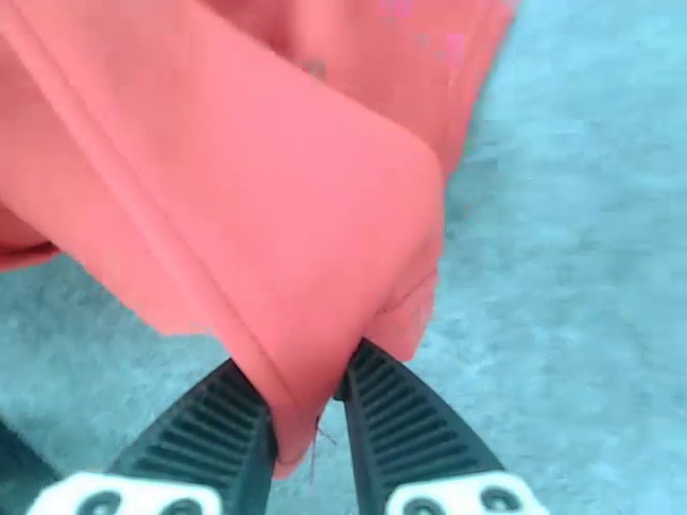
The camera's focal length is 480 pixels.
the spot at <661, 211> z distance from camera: 0.23 m
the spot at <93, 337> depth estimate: 0.24 m
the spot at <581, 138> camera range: 0.22 m
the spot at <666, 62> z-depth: 0.21 m
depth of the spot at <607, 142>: 0.22 m
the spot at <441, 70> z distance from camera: 0.19 m
